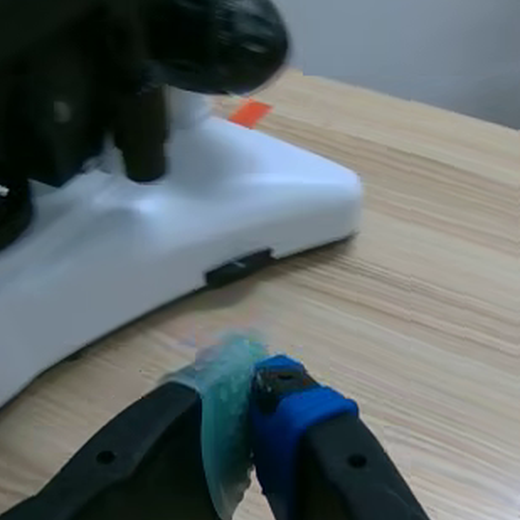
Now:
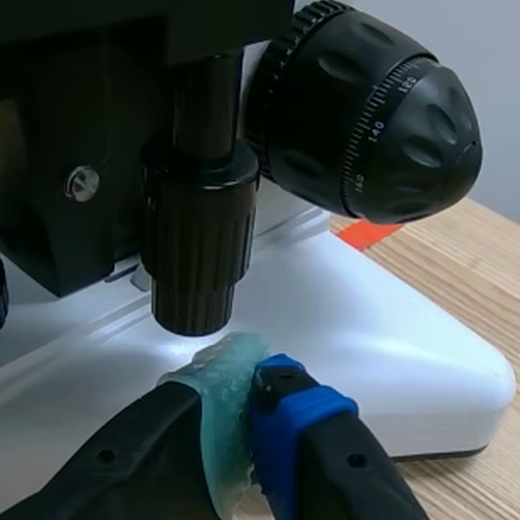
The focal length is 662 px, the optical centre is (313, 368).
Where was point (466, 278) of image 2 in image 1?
[326, 134]
